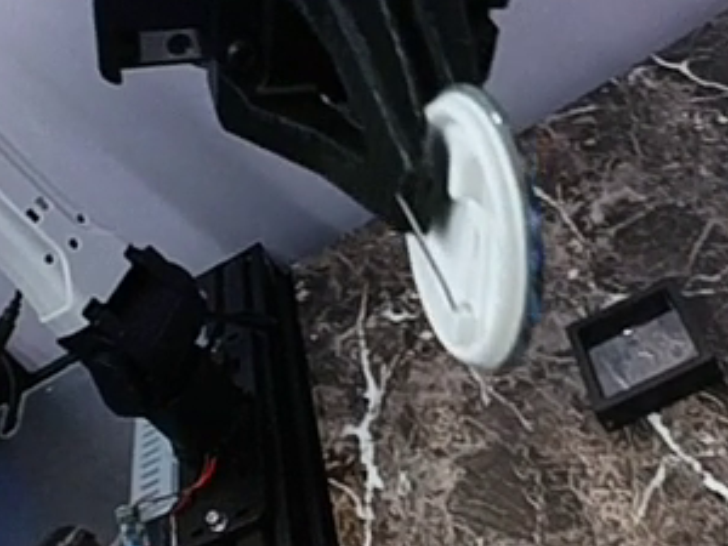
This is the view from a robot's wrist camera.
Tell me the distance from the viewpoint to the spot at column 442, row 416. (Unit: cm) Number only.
49.5
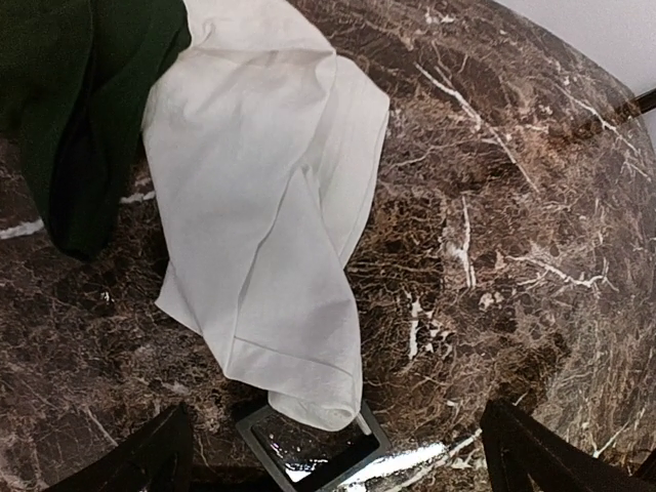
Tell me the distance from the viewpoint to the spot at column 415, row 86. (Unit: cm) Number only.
26.4
